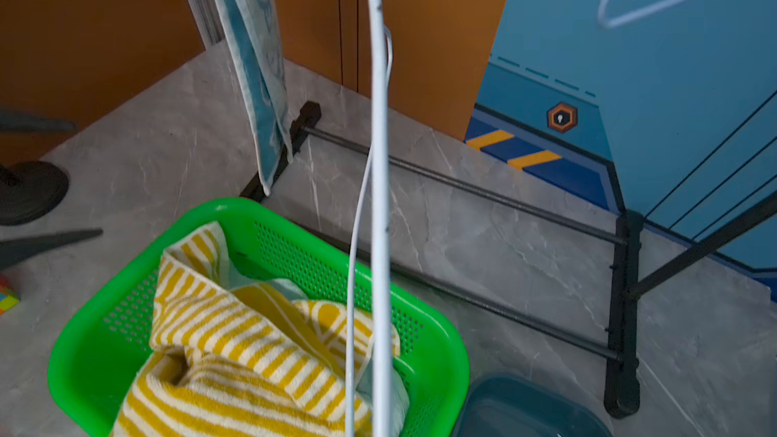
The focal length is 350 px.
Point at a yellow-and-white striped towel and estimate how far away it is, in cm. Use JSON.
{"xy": [233, 406], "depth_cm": 29.3}
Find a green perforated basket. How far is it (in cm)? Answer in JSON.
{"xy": [102, 344], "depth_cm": 37.0}
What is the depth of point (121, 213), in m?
0.53
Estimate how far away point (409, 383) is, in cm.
42.5
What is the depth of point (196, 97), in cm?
67.1
